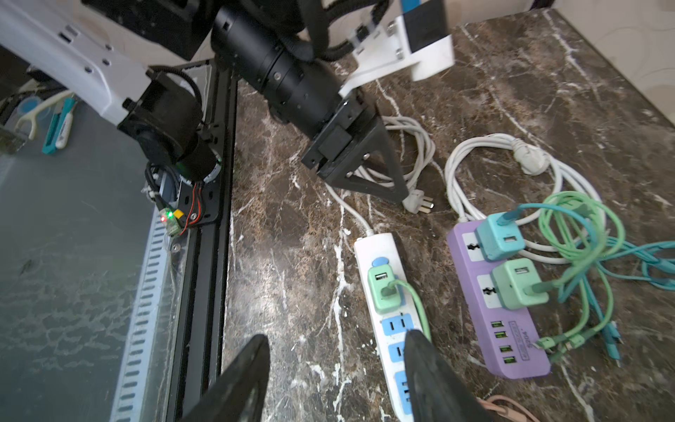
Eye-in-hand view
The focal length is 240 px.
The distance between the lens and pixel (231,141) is 44.4 centimeters.
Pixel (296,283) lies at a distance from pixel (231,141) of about 28.6 centimeters.
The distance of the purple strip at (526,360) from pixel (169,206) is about 50.1 centimeters.
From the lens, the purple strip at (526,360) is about 23.7 centimeters away.
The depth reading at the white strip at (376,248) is 30.0 centimeters.
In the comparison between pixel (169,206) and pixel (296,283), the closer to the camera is pixel (296,283).
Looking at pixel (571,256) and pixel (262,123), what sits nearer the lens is pixel (571,256).
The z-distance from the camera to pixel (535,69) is 44.3 centimeters.
